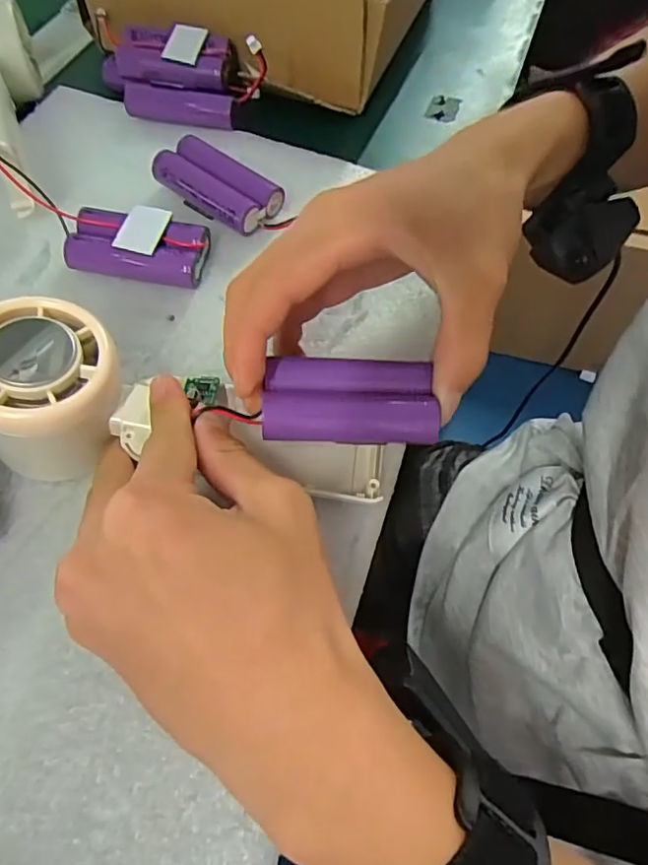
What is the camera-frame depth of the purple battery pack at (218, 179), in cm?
30.7
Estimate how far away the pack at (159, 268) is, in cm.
28.5
